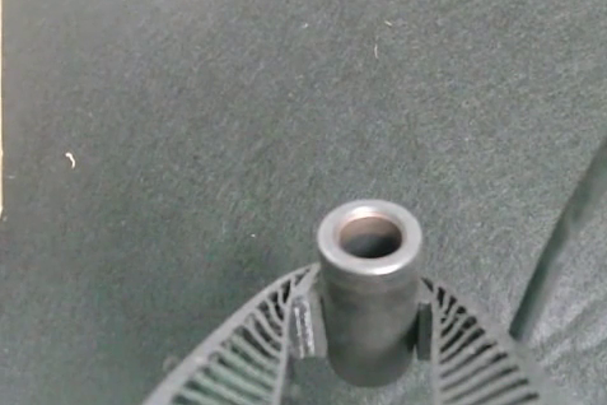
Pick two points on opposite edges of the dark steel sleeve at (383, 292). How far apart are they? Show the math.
True size ≈ 1.8 cm
Edge pixels: (322, 292), (418, 292)
Size in pixels = 418 − 322 = 96 px
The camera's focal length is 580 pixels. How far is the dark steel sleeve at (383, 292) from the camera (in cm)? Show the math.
Depth = focal length × true size / size in pixels = 580 × 1.8 / 96 = 10.9 cm
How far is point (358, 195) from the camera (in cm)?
18.7
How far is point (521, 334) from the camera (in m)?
0.166
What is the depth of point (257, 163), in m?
0.198
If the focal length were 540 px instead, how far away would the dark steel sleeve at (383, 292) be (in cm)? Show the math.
Depth = focal length × true size / size in pixels = 540 × 1.8 / 96 = 10.1 cm
